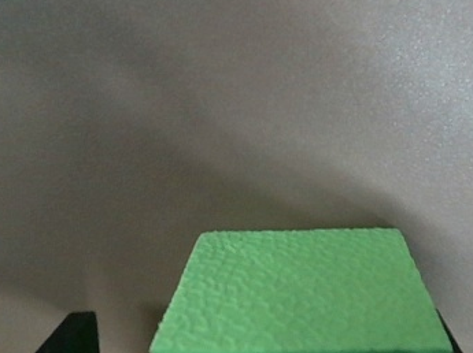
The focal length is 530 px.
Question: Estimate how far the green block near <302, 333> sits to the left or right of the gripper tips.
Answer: 1.3 centimeters right.

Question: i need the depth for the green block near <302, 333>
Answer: About 11.0 centimeters.

